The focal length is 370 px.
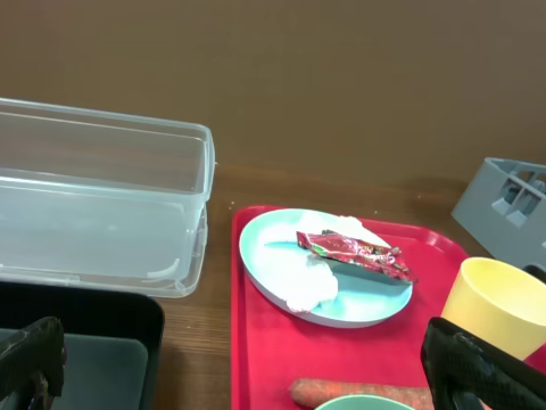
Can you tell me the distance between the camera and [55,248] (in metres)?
0.32

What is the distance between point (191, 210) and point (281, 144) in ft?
1.12

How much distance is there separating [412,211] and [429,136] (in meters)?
0.14

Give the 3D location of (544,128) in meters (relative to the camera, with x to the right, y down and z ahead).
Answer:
(0.455, -0.129, 0.649)

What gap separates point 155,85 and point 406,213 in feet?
1.41

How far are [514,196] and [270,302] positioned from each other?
37.8cm

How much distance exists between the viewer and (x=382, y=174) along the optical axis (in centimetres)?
66.0

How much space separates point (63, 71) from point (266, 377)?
50.3cm

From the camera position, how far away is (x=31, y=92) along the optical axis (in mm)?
526

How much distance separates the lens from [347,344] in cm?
32.5

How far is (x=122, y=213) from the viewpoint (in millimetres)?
289

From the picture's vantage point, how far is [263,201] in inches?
20.71

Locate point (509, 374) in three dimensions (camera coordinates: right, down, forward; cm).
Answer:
(4.2, 3.0, 6.9)

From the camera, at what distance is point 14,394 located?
0.07 m

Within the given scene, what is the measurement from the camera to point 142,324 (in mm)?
274

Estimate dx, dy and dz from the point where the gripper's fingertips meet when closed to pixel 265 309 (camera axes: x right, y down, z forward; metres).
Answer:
(0.001, 0.062, 0.247)

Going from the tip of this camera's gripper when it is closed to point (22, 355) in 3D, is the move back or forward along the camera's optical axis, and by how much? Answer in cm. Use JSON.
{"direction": "back", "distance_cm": 2.1}

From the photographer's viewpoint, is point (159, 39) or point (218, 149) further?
point (218, 149)

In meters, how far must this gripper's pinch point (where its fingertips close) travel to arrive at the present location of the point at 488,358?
0.05

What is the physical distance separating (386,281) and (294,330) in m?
0.12

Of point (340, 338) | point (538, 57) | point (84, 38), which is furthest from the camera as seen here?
point (538, 57)

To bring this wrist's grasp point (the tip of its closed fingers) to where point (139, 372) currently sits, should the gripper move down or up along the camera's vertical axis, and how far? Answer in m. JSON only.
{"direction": "down", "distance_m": 0.087}

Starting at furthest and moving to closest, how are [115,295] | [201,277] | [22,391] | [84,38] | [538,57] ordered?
1. [538,57]
2. [84,38]
3. [201,277]
4. [115,295]
5. [22,391]

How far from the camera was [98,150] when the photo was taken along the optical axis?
0.43m

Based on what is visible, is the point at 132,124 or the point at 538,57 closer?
the point at 132,124

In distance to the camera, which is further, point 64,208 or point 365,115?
point 365,115

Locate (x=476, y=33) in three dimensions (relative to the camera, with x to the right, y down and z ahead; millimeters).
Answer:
(297, -251, 560)
